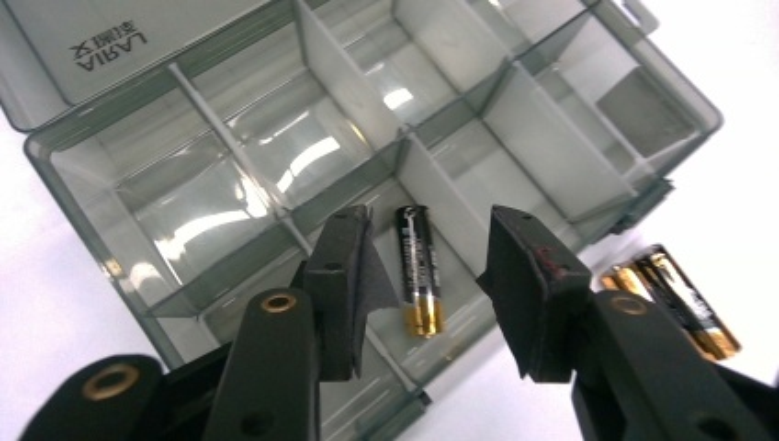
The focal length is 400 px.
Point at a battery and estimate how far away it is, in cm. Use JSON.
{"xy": [423, 307], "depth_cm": 14.6}
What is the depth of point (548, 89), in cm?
18.6
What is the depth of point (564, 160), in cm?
15.0
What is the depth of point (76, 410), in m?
0.050
